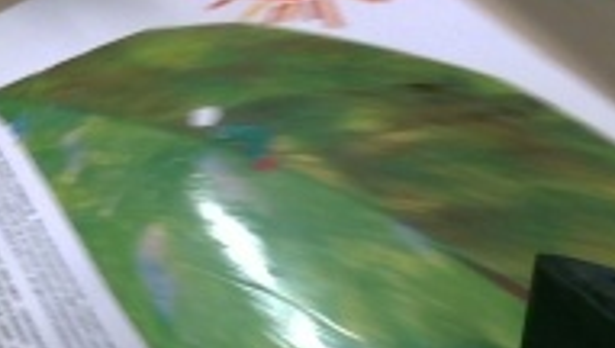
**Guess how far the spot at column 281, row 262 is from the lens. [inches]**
Estimated at 5.1 inches.

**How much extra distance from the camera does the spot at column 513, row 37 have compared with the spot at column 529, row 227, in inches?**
Around 1.4 inches deeper.

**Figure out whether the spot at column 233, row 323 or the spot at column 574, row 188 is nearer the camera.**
The spot at column 233, row 323.

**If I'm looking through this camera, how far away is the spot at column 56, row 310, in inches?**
I'd say 4.8 inches.

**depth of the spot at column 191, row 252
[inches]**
Roughly 5.1 inches.

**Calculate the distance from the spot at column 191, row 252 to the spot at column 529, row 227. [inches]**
They're about 2.5 inches apart.

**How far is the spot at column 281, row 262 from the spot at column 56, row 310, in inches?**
Around 1.7 inches.

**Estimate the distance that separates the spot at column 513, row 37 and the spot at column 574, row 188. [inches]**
The distance is about 1.8 inches.

